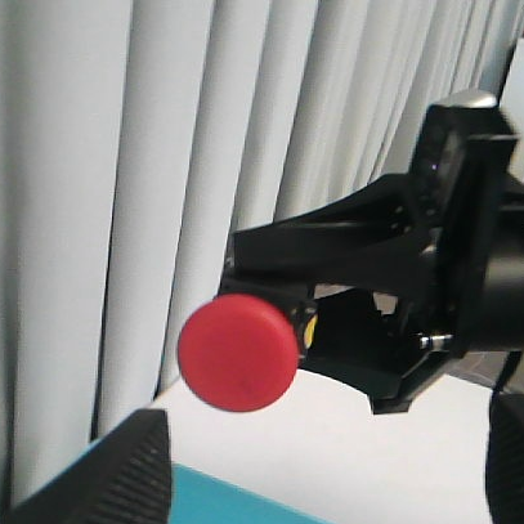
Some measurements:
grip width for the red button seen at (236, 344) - 0.037 metres
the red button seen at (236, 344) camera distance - 0.195 metres
